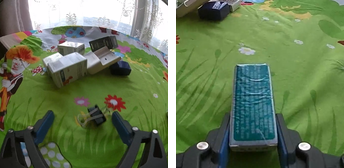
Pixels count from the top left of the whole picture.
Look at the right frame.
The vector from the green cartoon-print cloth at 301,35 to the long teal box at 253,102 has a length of 15.4 cm.
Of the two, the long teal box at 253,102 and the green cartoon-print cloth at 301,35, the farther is the green cartoon-print cloth.
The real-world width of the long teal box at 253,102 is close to 3.0 cm.
